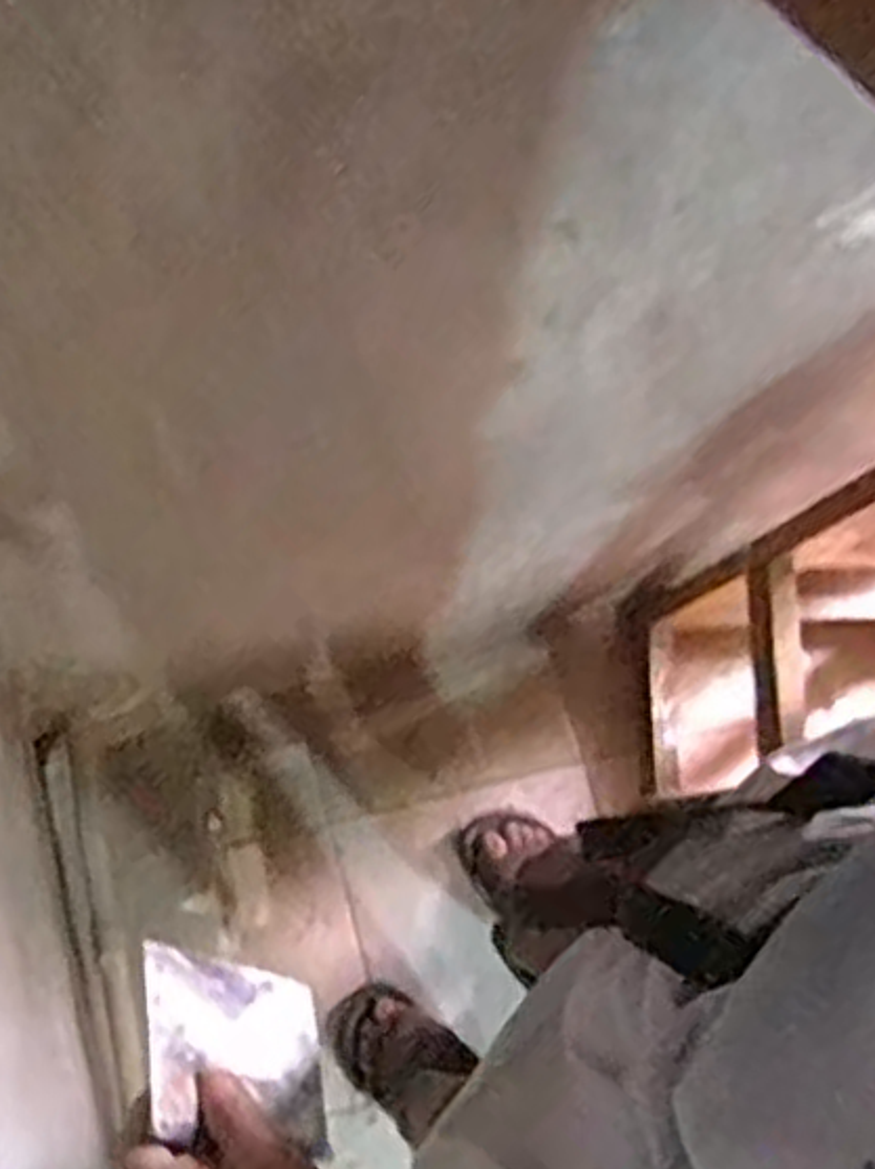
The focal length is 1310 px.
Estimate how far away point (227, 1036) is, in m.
0.629
